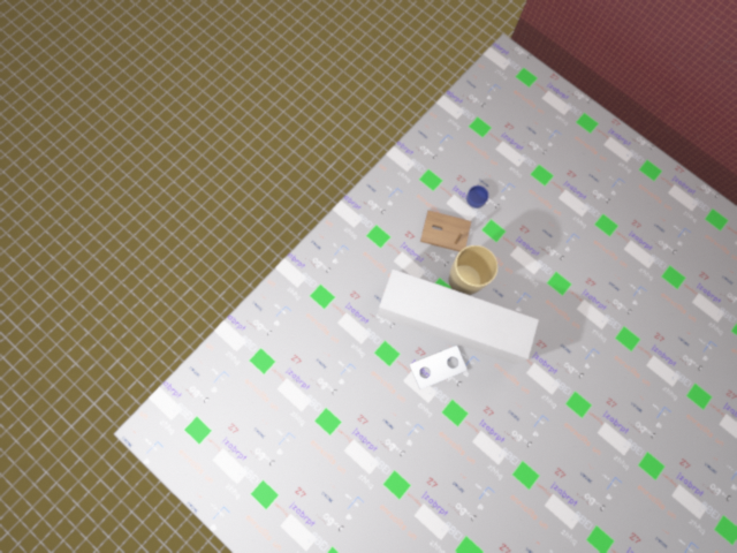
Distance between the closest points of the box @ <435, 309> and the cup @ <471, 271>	1.2 centimetres
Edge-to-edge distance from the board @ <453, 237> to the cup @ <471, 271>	2.2 centimetres
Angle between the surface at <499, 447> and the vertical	90 deg
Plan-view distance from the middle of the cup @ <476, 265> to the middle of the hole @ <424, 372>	18.3 centimetres
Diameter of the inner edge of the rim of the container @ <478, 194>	3.7 centimetres
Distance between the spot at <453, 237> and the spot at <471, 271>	7.0 centimetres
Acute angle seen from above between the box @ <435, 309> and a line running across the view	19 deg
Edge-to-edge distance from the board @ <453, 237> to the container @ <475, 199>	3.0 centimetres
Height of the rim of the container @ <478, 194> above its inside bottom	1.6 centimetres
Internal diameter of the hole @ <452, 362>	2.2 centimetres
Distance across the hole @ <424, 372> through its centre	2.2 centimetres
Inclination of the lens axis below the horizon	75 deg
